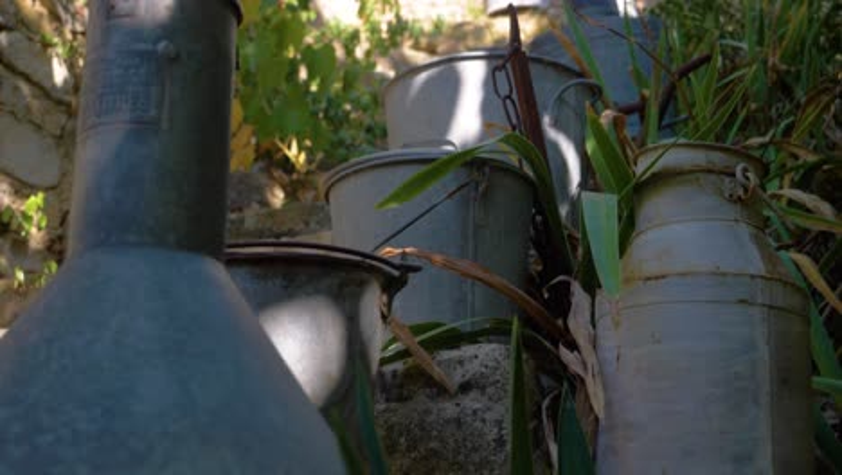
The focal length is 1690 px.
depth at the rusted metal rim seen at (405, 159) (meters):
2.3
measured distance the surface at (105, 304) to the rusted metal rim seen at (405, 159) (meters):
0.9
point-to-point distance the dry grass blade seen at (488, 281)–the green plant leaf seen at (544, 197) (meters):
0.2
